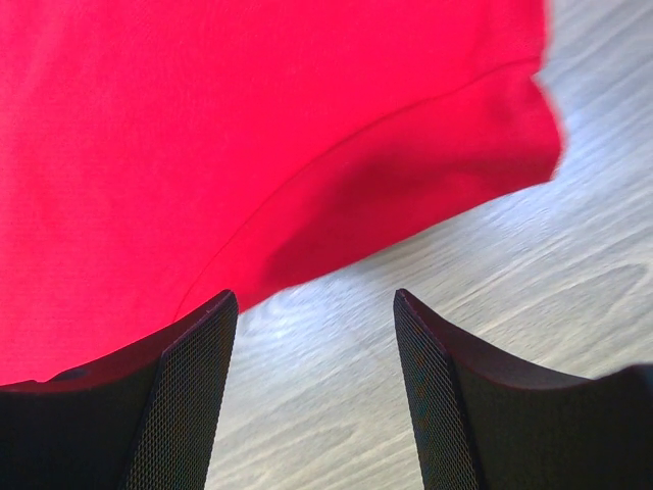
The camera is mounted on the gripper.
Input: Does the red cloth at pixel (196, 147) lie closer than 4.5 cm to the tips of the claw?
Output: Nope
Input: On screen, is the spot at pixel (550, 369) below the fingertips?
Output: Yep
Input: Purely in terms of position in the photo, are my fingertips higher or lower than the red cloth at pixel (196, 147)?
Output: Lower
